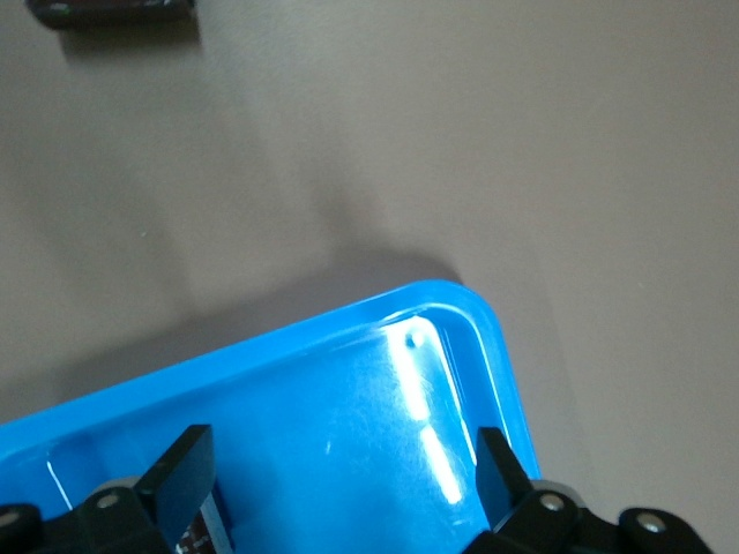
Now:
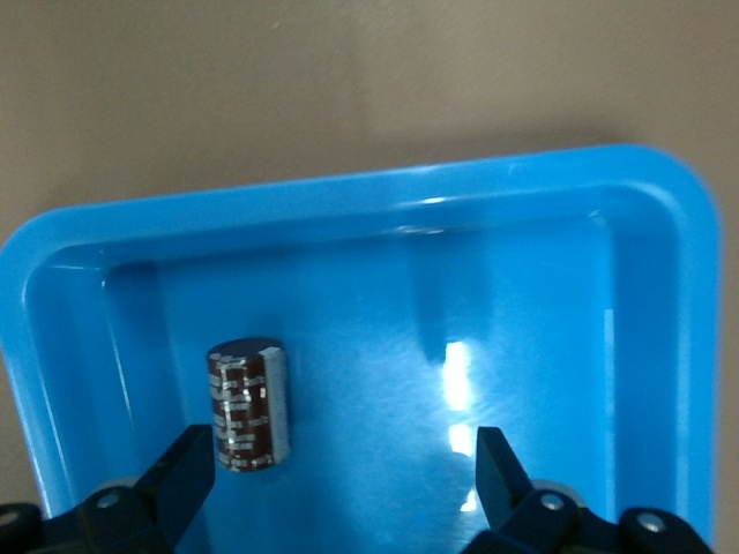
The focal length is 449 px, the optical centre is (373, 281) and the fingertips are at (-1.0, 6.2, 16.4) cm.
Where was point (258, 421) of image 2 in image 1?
[200, 542]
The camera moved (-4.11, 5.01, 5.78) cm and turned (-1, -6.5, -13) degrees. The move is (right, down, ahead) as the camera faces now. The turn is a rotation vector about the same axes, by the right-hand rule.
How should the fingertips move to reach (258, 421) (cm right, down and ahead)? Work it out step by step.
In image 1: (200, 542)
Lens distortion: small
Corrected for the turn = (200, 542) rotated by (1, 6.5, 13) degrees = (207, 483)
Disparity in y = 483 - 421 = 62 px
Pixels from centre = 483 - 281 = 202 px
Depth = (focal length · move down - pixels from centre · move ahead) / disparity = (449 · 5.01 - 202 · 5.78) / 62 = (2249.49 - 1167.56) / 62 = 1081.93 / 62 = 17.5 cm
Right of the camera = (x - centre x) · depth / focal length = (258 - 373) · 17.5 / 449 = -4.5 cm
Down from the camera = (y - centre y) · depth / focal length = (421 - 281) · 17.5 / 449 = 5.5 cm
Offset = (right, down, depth) - fingertips = (-4.5, 5.5, 17.5) - (-1.0, 6.2, 16.4) = (-3.5, -0.7, 1.1) cm
If I closed now, would that point be between the fingertips? maybe
